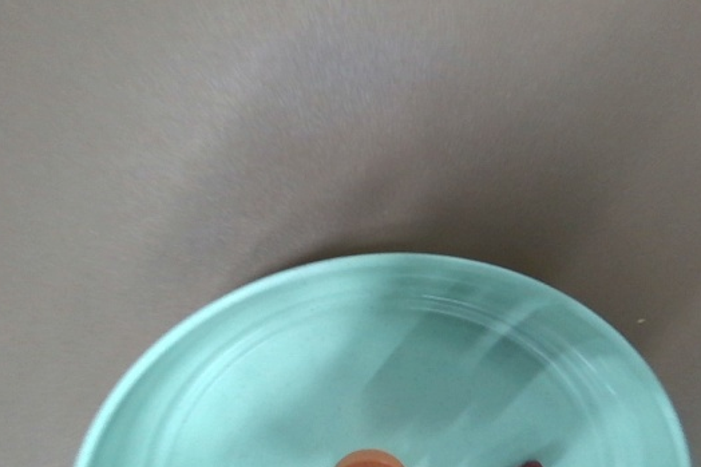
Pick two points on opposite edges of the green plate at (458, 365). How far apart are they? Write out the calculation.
Physical size ≈ 17.5 cm
Edge pixels: (97, 413), (684, 440)
Size in the image = √((684 − 97)² + (440 − 413)²) = 588 px
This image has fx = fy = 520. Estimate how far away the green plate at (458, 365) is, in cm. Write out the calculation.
Depth = focal length × physical size ÷ size in the image = 520 × 17.5 ÷ 588 = 15.5 cm
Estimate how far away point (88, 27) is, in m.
0.14
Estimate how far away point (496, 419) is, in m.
0.18
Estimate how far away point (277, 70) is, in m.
0.15
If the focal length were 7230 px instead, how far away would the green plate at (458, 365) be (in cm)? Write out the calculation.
Depth = focal length × physical size ÷ size in the image = 7230 × 17.5 ÷ 588 = 215.2 cm
